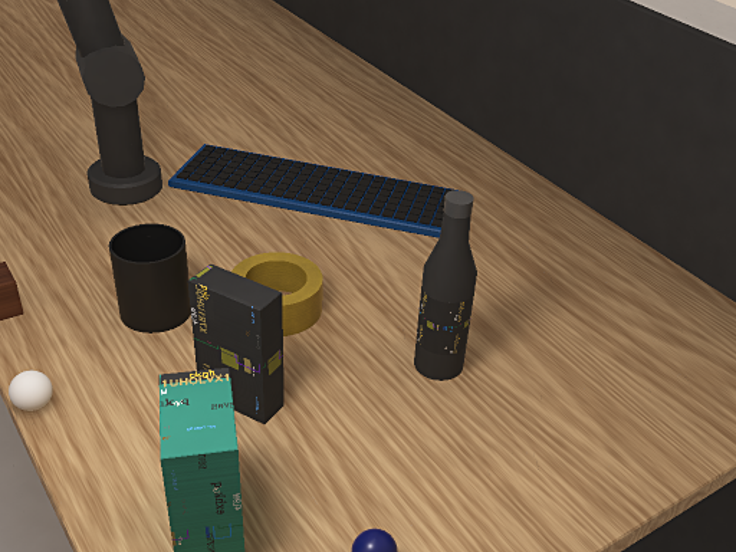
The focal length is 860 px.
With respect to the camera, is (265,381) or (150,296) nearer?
(265,381)

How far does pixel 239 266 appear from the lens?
3.586 feet

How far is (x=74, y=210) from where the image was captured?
50.06 inches

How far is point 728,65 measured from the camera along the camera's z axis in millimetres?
1072

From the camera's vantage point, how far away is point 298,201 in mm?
1296

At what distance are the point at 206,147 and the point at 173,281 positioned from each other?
0.445 metres

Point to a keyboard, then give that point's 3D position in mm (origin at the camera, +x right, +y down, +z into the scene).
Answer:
[314,189], at (-82, -133, 1328)

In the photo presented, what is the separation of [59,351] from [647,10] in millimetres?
880

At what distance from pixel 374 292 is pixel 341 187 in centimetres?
25.4

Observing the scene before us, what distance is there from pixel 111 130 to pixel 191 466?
68.4 cm

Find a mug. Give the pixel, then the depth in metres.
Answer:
(151,283), 1.013 metres

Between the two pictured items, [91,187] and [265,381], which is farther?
[91,187]

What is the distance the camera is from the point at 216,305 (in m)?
0.876

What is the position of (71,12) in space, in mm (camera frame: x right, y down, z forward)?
(-379, -338, 1139)

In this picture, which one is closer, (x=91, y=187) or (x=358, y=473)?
(x=358, y=473)

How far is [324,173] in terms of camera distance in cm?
136.7

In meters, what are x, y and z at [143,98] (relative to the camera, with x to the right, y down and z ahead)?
(-0.405, -0.320, 1.592)

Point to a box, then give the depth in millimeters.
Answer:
(201,470), 704 millimeters

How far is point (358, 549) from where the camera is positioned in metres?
0.765

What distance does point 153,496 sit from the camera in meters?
0.851
